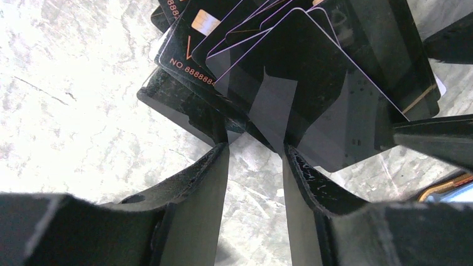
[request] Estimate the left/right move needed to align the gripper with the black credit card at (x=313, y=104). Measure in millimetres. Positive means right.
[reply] +28
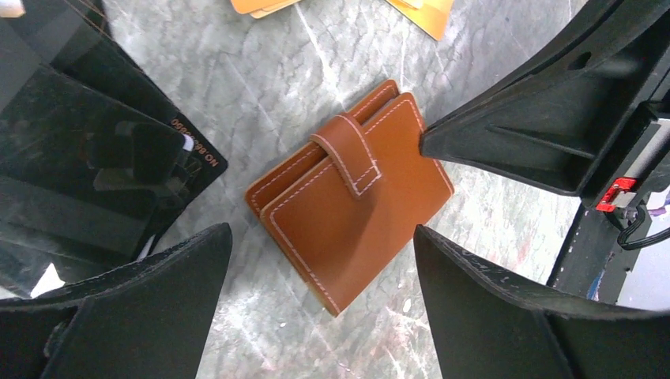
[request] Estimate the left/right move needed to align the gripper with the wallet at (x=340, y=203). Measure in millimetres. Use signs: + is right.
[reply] +9
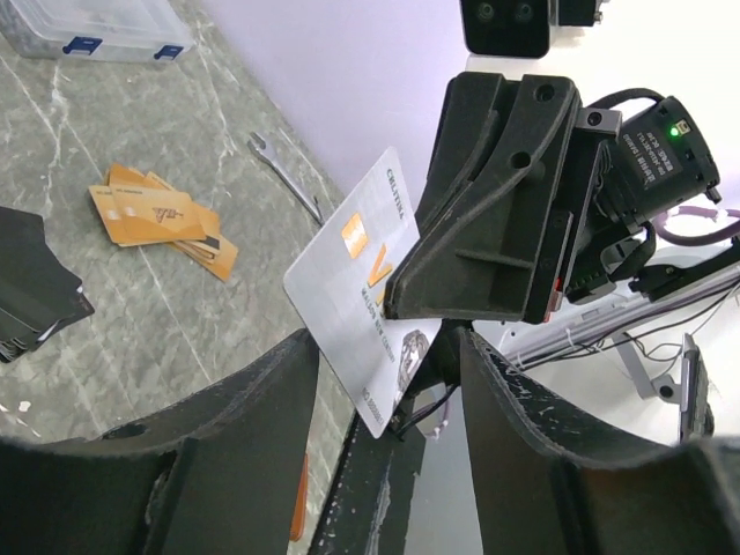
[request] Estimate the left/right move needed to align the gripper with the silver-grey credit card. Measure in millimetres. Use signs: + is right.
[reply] -4
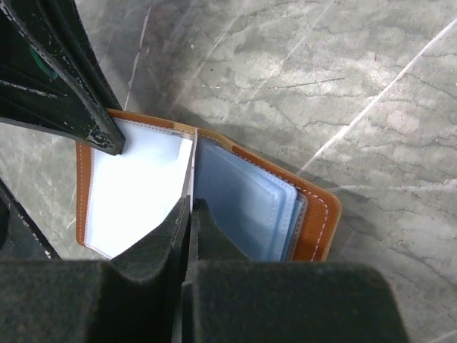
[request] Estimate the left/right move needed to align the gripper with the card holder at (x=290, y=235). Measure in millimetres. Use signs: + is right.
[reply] +39
